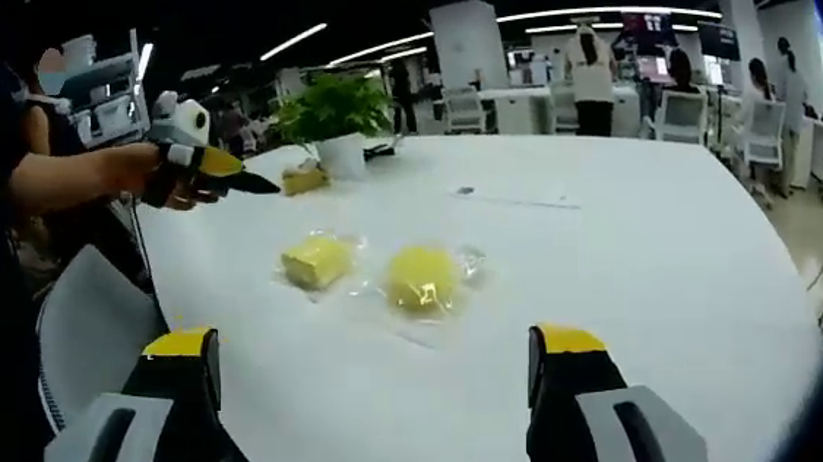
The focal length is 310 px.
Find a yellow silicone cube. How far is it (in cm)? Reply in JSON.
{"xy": [316, 260], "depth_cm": 40.7}
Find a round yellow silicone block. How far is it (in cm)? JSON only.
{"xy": [423, 274], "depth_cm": 33.7}
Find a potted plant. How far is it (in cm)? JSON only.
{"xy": [342, 110], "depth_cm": 86.9}
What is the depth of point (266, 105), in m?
5.283
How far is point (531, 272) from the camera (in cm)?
34.2
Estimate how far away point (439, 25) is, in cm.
508.1
